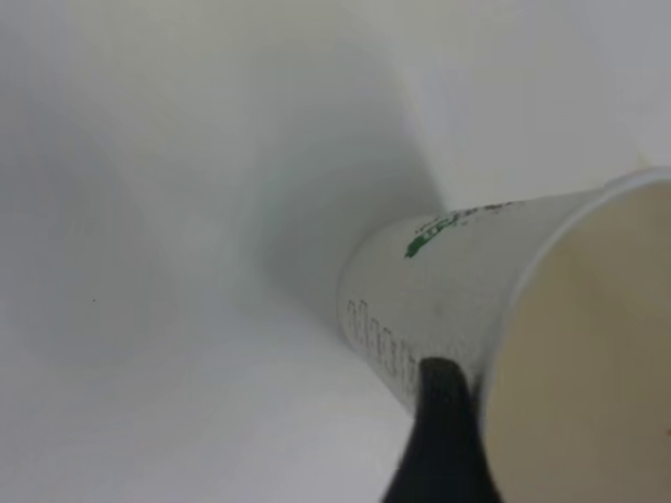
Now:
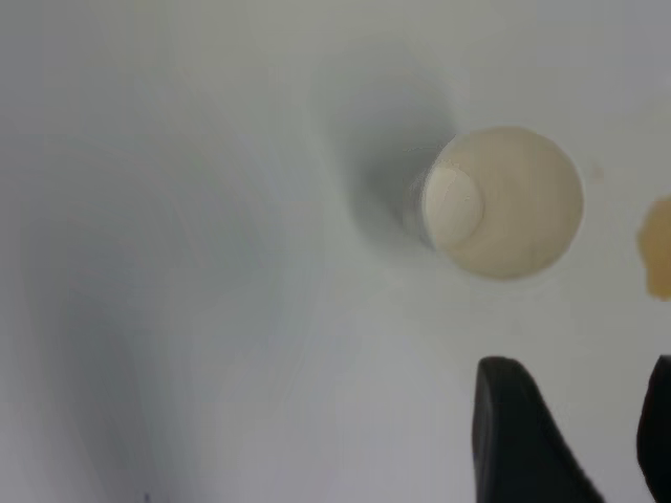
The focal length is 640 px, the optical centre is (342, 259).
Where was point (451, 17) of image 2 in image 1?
out of view
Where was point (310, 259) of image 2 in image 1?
[189, 415]
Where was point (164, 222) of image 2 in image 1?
out of view
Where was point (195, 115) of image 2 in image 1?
out of view
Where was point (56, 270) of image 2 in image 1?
out of view
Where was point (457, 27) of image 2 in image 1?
out of view
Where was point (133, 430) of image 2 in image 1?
out of view
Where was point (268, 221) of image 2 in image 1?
[90, 367]
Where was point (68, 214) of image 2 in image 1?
out of view
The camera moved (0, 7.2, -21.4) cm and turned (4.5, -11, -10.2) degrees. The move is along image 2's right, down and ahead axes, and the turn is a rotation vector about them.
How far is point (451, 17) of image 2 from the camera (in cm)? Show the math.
Same point in image 1: out of view, so can't triangulate
Depth ≈ 47.0 cm
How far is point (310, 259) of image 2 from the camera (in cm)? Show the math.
Same point in image 1: (189, 415)
Lens distortion: small
With the camera's turn undone = (189, 415) rotated by (-4.5, 11, 10.2) degrees = (283, 445)
Disparity in y = 445 - 259 = 186 px
Pixels from centre = 445 - 259 = 186 px
Depth = (focal length · move down - pixels from centre · move ahead) / disparity = (640 · 7.2 - 186 · (-21.4)) / 186 = (4608 - (-3980.4)) / 186 = 8588.4 / 186 = 46.2 cm
